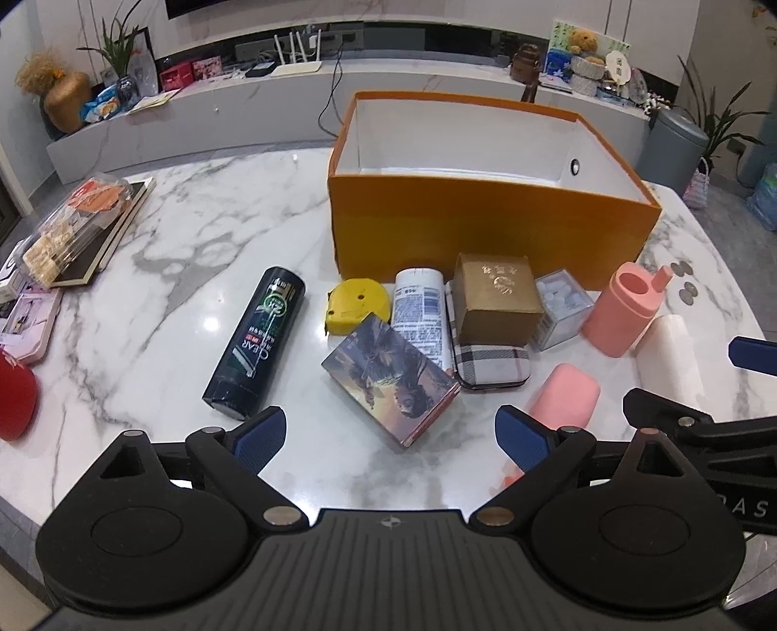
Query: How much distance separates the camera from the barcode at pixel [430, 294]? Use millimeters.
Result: about 293 mm
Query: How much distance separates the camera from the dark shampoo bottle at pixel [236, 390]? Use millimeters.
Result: about 239 mm
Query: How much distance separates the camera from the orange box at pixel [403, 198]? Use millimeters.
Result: about 258 mm
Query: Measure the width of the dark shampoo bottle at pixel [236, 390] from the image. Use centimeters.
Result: about 4.0 cm
